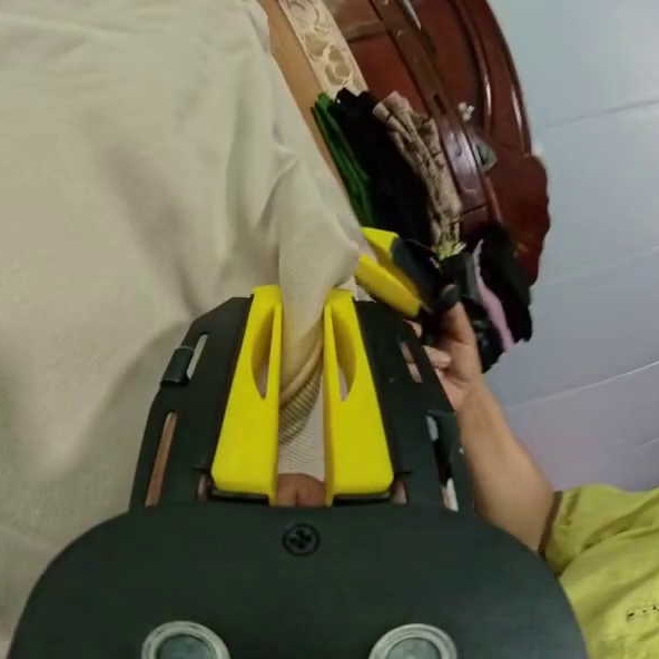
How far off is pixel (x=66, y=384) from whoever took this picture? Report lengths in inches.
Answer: 5.0
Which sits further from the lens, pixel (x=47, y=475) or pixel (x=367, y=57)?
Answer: pixel (x=367, y=57)
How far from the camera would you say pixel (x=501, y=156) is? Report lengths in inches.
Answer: 46.0
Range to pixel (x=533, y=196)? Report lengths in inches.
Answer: 47.9
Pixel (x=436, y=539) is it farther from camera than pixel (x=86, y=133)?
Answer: no
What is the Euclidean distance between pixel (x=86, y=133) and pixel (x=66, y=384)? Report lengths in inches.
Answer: 6.5
